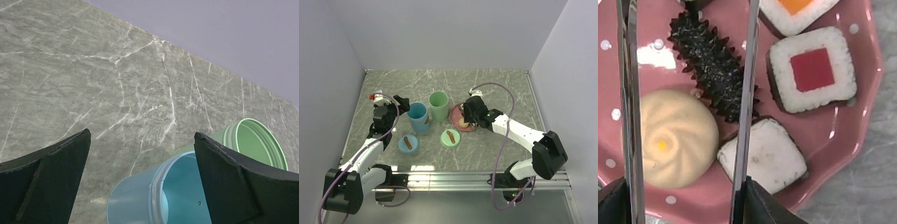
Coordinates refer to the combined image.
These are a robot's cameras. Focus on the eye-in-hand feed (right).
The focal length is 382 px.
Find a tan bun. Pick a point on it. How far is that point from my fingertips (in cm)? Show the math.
Where the fingertips would meet: at (684, 187), depth: about 14.9 cm
Tan bun: at (676, 138), depth: about 20.8 cm
Forward = object depth - fingertip depth = 20.8 - 14.9 = 5.9 cm
Right of the fingertips: about -0.6 cm
Down from the fingertips: about -1.9 cm
Straight-line distance = sqrt(forward^2 + right^2 + down^2) = sqrt(5.9^2 + (-0.6)^2 + (-1.9)^2) = 6.2 cm
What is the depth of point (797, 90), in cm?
20.9
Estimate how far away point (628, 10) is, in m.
0.131
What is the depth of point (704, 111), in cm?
21.7
